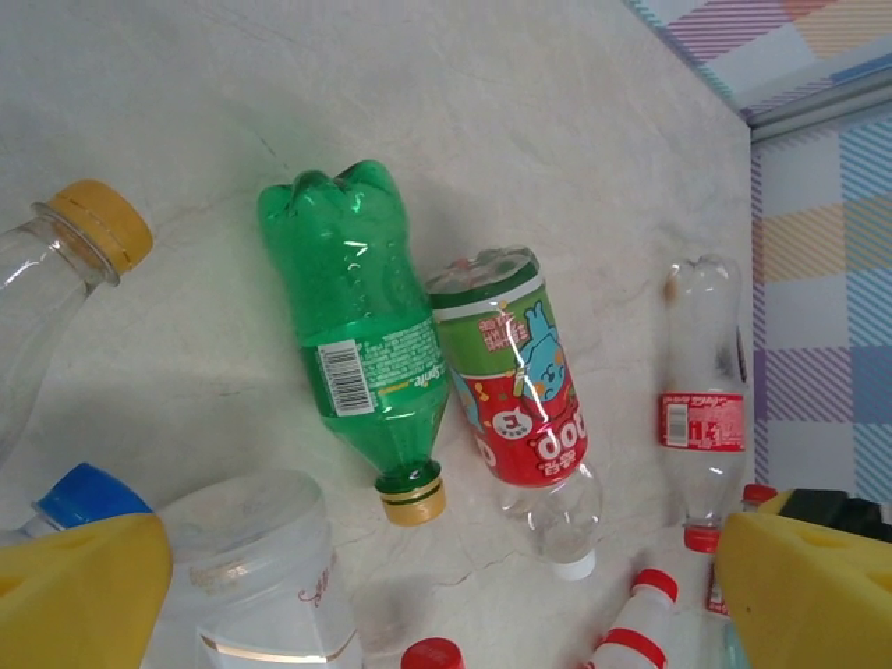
Question: If the red label seen at (707,421)'s image x-coordinate (increasing rightward) were mistakenly reported using the green bottle seen at (336,233)'s, would the value be too large or too small?
A) too small B) too large
Answer: A

Question: Suppose something hits the red label seen at (707,421) on the side opposite the cartoon-labelled bottle seen at (499,340). Does the red label seen at (707,421) move left or right in the image?
A) right B) left
Answer: B

Question: Trimming the picture from its right side, which would disappear sooner: the cartoon-labelled bottle seen at (499,340) or the green bottle seen at (336,233)?
A) the green bottle B) the cartoon-labelled bottle
Answer: B

Question: Applying a synthetic depth-of-field filter focused right near the lens, which would lose more detail, the cartoon-labelled bottle seen at (499,340) or the red label seen at (707,421)?
A) the cartoon-labelled bottle B) the red label
Answer: B

Question: Would an on-camera flash light the red label seen at (707,421) less strongly than the cartoon-labelled bottle seen at (499,340)?
A) no B) yes
Answer: B

